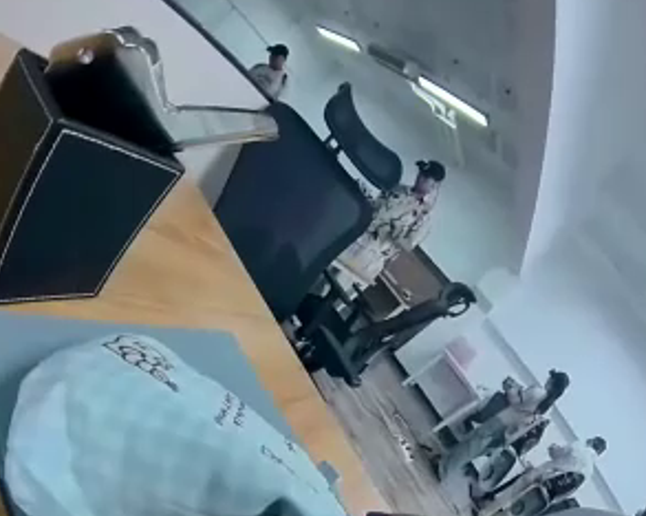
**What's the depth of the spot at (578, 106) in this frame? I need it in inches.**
About 73.4 inches.

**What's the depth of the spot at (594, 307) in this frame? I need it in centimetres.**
Approximately 329.8 centimetres.

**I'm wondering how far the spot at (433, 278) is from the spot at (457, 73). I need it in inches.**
It comes to 102.7 inches.

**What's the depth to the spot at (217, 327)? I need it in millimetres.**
321 millimetres from the camera.

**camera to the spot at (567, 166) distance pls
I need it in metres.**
The camera is 2.379 metres from the spot at (567, 166).

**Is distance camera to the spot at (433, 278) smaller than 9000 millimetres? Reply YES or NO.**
YES

